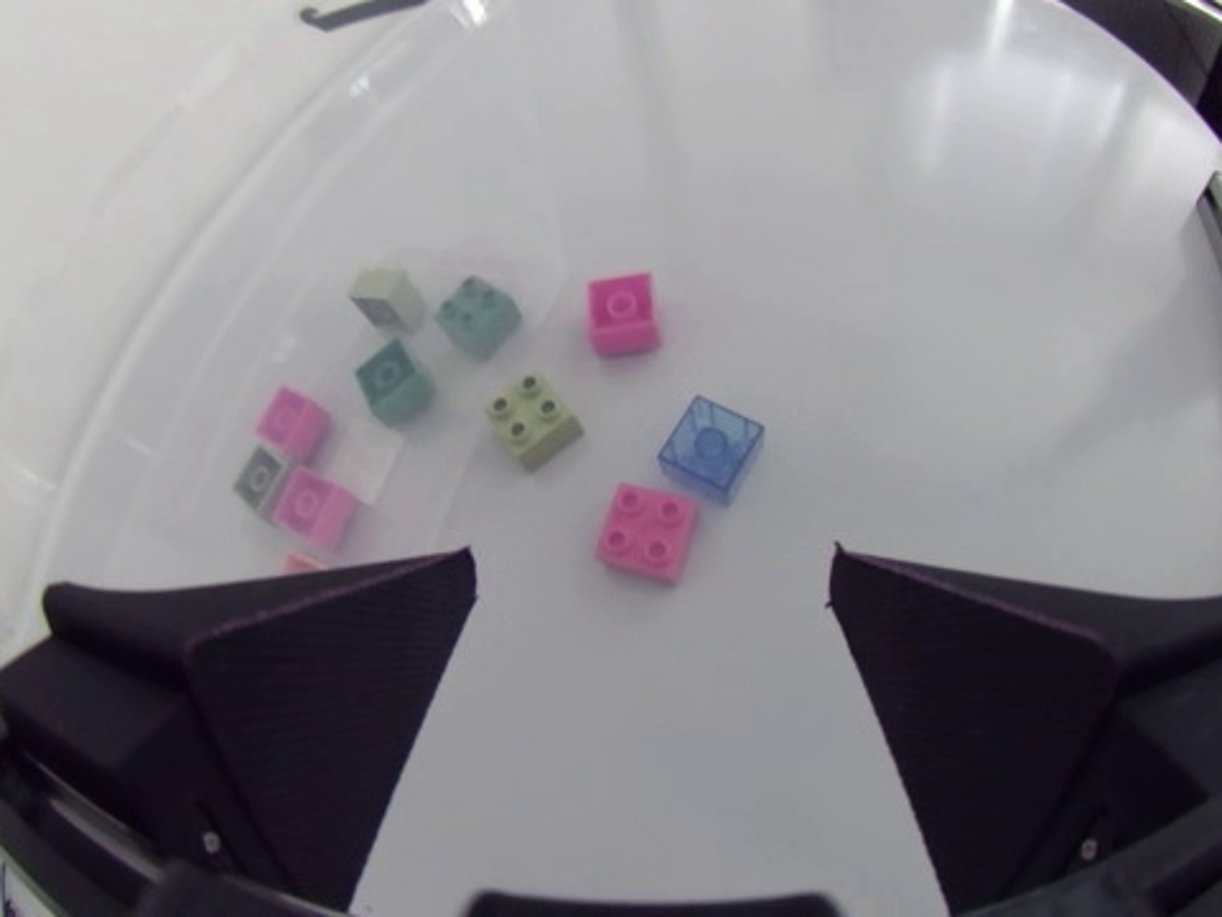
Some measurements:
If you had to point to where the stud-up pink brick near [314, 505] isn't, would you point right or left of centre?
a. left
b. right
b. right
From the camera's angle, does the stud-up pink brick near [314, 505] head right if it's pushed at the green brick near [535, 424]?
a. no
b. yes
b. yes
